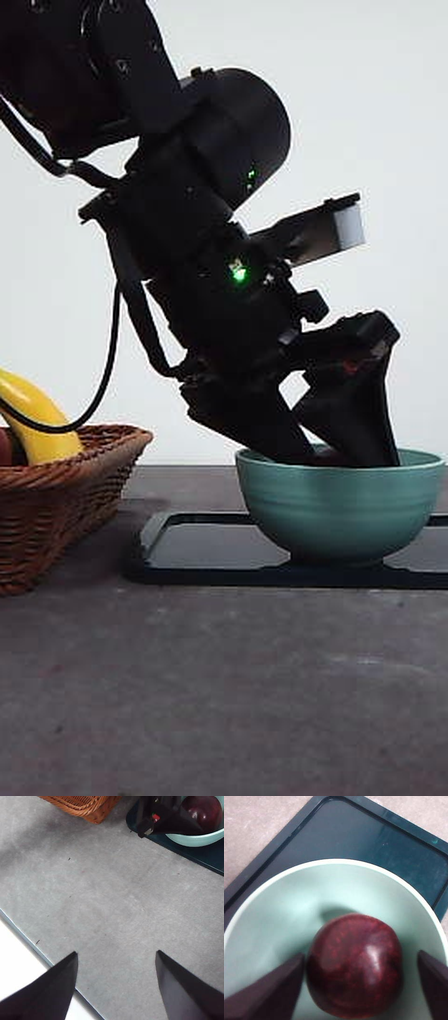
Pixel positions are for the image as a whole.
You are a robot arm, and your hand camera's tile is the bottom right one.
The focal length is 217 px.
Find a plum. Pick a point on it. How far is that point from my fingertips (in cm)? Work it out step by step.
Where the fingertips would meet: at (363, 957), depth ≈ 12.3 cm
Plum: at (354, 969), depth ≈ 10.5 cm
Forward = object depth − fingertip depth = 10.5 − 12.3 = -1.8 cm
Right of the fingertips ≈ -0.5 cm
Down from the fingertips ≈ 0.1 cm
Distance = √(forward² + right² + down²) = √((-1.8)² + (-0.5)² + 0.1²) = 1.9 cm
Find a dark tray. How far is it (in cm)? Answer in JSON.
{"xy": [348, 833], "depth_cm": 21.1}
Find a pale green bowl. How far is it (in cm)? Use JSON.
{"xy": [267, 914], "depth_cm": 14.1}
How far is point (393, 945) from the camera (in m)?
0.12
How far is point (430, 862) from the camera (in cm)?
20.5
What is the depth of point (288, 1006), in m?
0.10
